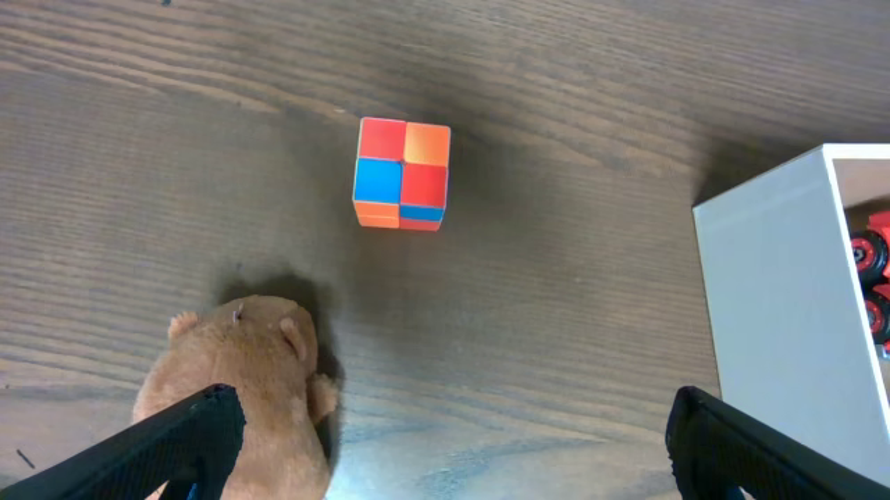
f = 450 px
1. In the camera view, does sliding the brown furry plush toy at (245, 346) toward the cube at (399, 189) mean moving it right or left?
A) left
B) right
B
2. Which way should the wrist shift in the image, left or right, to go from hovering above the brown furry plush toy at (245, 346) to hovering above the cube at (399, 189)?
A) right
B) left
A
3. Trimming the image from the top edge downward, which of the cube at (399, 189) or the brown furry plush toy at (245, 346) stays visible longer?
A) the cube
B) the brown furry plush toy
B
